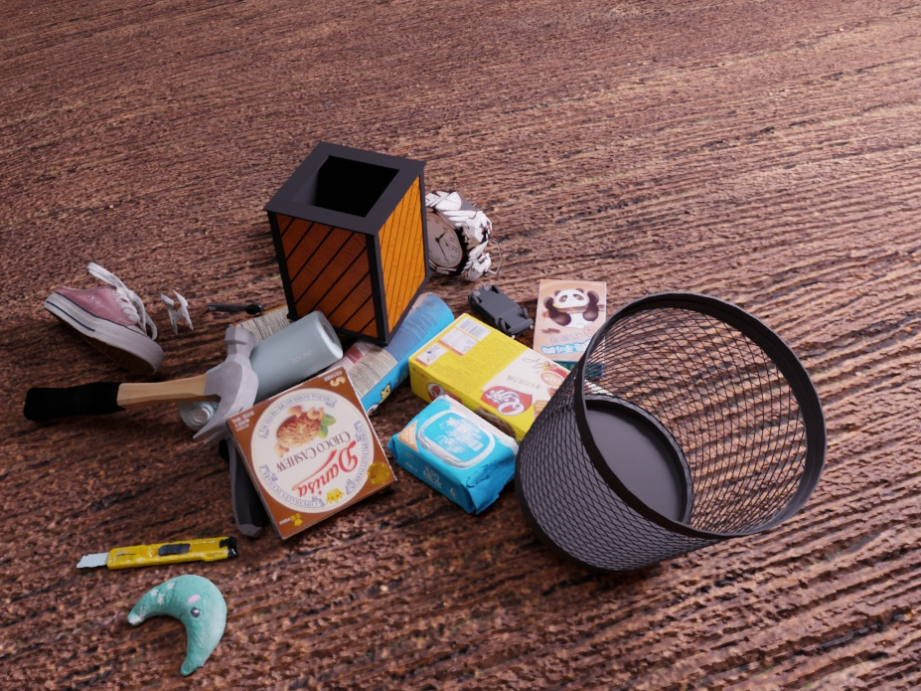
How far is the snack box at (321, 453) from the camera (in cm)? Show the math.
Edges: (230, 469), (362, 406)
True size across the view ≈ 16.1 cm
Apparent size = √((362 - 230)² + (469 - 406)²) = 146 px
Focal length ≈ 910 px
Depth = focal length × true size / apparent size = 910 × 16.1 / 146 = 100.3 cm
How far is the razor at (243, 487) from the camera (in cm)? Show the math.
Edges: (227, 437), (256, 537)
True size across the view ≈ 11.9 cm
Apparent size = √((256 - 227)² + (537 - 437)²) = 104 px
Depth = focal length × true size / apparent size = 910 × 11.9 / 104 = 104.1 cm
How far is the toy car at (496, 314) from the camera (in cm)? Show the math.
Edges: (473, 290), (524, 331)
True size across the view ≈ 8.6 cm
Apparent size = √((524 - 473)² + (331 - 290)²) = 65 px
Depth = focal length × true size / apparent size = 910 × 8.6 / 65 = 120.4 cm
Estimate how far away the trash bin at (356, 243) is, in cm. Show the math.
Edges: (346, 146), (346, 335)
True size across the view ≈ 22.7 cm
Apparent size = 335 - 146 = 189 px
Depth = focal length × true size / apparent size = 910 × 22.7 / 189 = 109.3 cm
